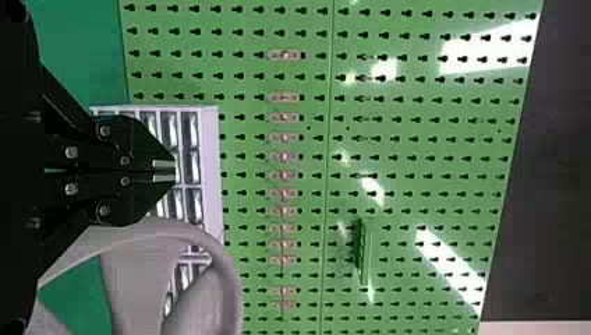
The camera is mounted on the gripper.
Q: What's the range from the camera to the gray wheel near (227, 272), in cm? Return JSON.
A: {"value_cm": 35.2}
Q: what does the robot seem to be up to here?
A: it looks like it's working around a pegboard, maybe picking or placing small parts, but the gripper doesn't seem to be holding anything yet.
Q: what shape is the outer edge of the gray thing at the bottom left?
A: curved, like a ring
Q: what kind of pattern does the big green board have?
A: it's covered in rows of small dark keyhole-shaped holes.
